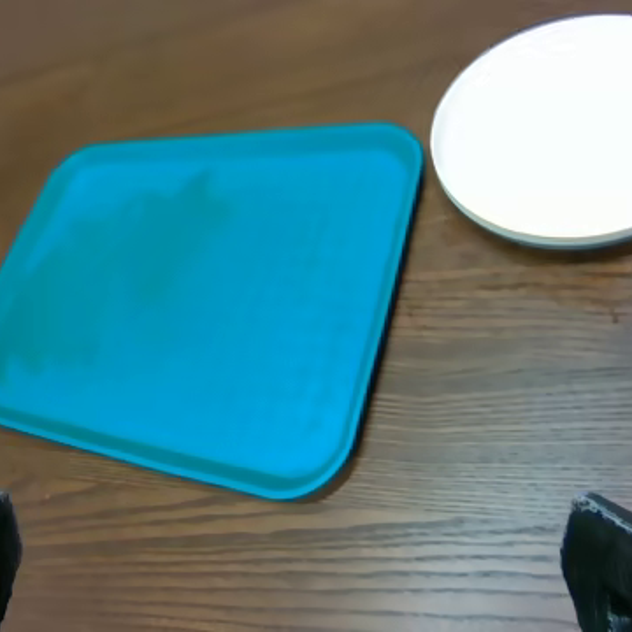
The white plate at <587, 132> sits 39 centimetres from the gripper's fingertips.
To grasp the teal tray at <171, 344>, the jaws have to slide left.
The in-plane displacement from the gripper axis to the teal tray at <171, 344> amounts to 10 centimetres to the left and 14 centimetres down.
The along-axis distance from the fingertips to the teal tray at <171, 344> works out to 33 centimetres.
